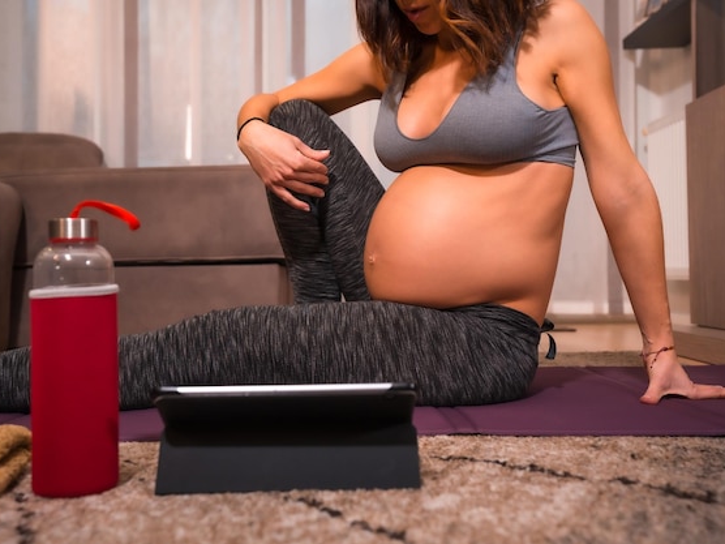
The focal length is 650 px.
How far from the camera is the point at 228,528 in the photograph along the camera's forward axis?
1.60 feet

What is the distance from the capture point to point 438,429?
78 cm

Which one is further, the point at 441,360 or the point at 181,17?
the point at 181,17

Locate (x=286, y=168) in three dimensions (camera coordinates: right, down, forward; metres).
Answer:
(-0.12, -0.16, 0.99)

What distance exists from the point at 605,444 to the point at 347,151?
2.09ft

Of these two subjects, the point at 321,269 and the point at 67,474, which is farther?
the point at 321,269

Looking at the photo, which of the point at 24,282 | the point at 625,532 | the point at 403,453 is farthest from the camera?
the point at 24,282

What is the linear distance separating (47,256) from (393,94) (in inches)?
25.5

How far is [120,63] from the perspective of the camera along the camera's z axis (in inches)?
109

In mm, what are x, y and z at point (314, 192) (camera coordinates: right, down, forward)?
(-76, -126, 1039)

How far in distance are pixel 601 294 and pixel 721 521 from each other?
249cm

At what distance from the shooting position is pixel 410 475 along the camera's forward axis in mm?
573

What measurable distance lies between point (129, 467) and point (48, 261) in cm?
23

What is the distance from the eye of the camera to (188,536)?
1.56ft

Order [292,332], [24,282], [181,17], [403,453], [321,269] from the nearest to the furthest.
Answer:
1. [403,453]
2. [292,332]
3. [321,269]
4. [24,282]
5. [181,17]

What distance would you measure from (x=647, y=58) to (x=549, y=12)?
2.14 meters

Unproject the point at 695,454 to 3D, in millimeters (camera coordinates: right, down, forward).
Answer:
(354, 194, 692)

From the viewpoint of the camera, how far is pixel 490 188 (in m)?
0.91

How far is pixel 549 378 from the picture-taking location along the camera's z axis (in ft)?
3.92

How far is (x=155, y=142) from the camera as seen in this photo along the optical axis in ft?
9.14

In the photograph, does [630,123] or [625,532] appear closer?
[625,532]

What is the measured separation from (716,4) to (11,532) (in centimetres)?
224

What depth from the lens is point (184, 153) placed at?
278cm
